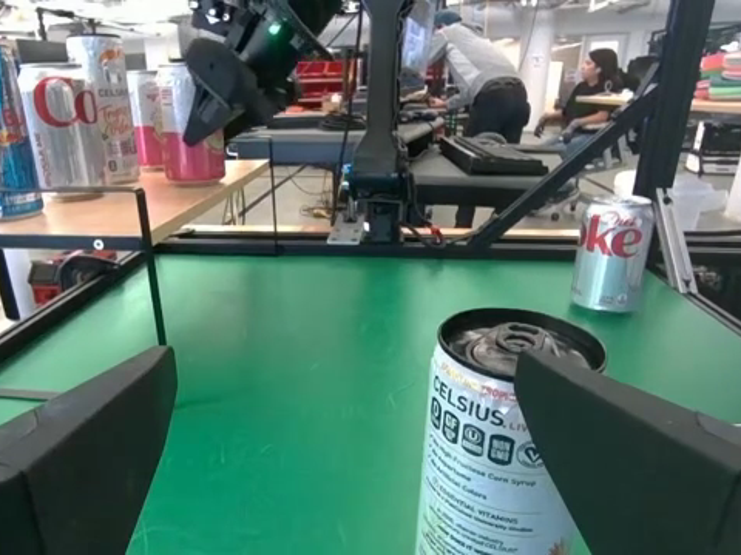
What's the straight distance from the silver cola can at (618, 216) over to the Coke can at (59, 97) in mm? A rough figure will do. -> Estimated: 557 millimetres.
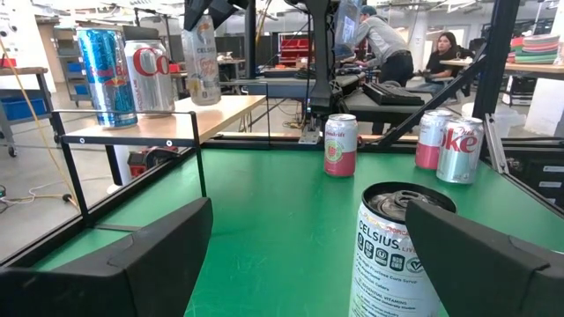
What's the straight distance from the Diet Coke can at (463, 136) over to the blue Red Bull can at (100, 42) in mm? A rough figure will do. -> Estimated: 592 millimetres.
